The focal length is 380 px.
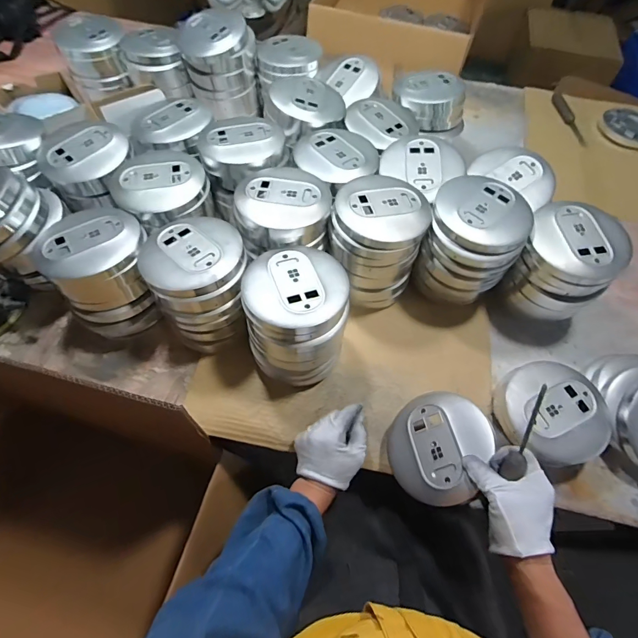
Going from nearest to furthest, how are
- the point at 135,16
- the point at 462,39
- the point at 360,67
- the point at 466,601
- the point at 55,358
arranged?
the point at 466,601
the point at 55,358
the point at 360,67
the point at 462,39
the point at 135,16

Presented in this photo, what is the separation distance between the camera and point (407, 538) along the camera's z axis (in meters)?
0.532

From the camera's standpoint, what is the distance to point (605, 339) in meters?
0.645

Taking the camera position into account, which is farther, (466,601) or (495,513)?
(466,601)

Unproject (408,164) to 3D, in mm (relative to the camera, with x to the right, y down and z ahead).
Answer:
(143, -247, 609)

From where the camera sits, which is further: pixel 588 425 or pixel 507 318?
pixel 507 318

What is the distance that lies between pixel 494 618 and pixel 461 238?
0.494 m

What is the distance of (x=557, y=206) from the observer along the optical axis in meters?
0.551

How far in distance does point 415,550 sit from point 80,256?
0.593 meters

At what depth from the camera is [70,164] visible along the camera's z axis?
1.951 feet

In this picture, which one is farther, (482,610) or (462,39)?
(462,39)

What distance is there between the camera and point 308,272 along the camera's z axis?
49.5cm

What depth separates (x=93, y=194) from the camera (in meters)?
0.624

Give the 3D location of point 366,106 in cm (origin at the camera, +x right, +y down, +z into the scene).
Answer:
(8.6, -38.6, 69.2)

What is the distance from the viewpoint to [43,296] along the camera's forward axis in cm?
63.9

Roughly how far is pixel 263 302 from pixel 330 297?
3.26 inches

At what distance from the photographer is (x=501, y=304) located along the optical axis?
64.8 centimetres

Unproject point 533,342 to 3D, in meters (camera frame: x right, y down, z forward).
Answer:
(0.350, 0.039, 0.622)

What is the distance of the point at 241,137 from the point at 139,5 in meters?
1.571

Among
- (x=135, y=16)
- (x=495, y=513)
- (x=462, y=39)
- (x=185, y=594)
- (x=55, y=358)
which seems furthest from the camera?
(x=135, y=16)

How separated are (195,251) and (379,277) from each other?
0.881ft

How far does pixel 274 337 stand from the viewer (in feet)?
1.664

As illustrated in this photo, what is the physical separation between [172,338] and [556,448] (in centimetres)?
56.6
